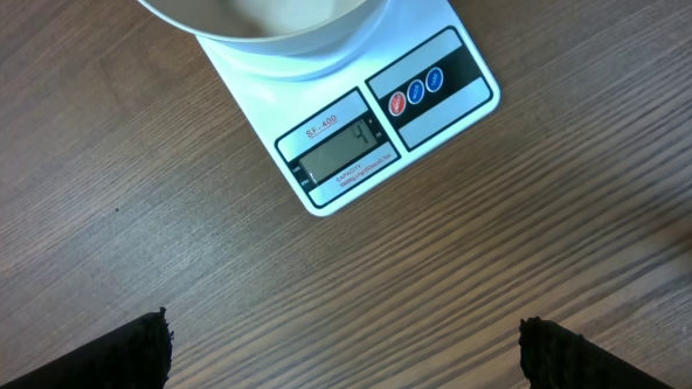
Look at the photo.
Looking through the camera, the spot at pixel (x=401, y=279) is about 27.4 centimeters away.
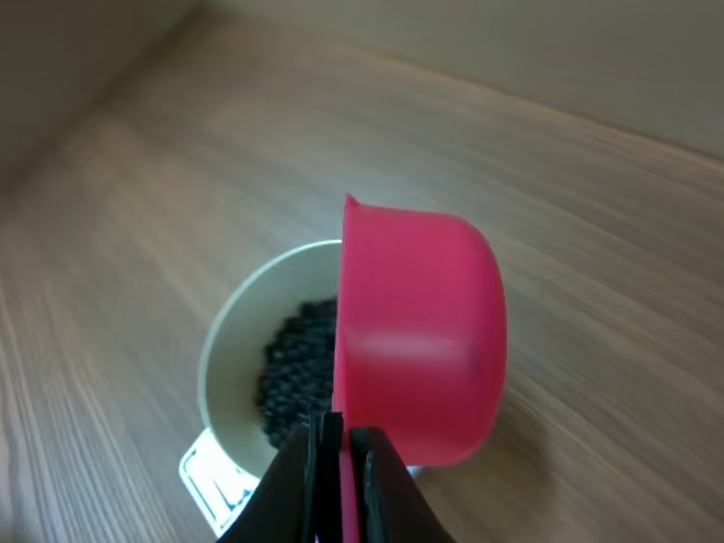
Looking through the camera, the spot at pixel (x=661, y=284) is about 36.0 centimeters away.
